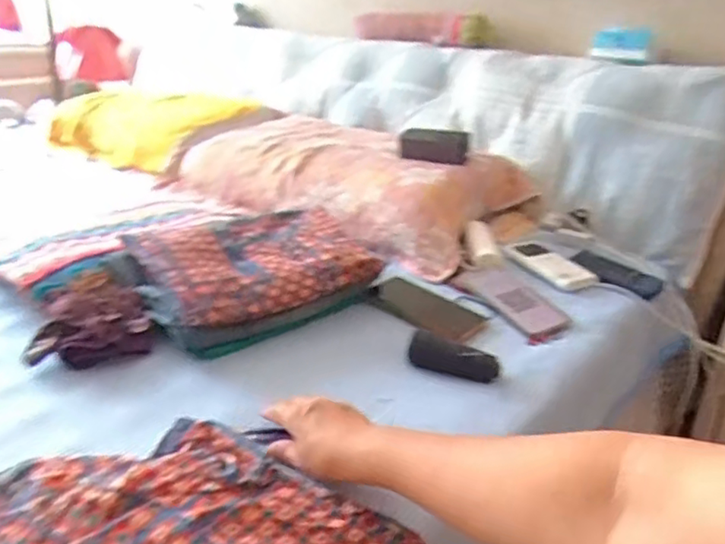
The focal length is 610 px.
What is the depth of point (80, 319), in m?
0.719
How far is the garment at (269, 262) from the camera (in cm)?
82.8
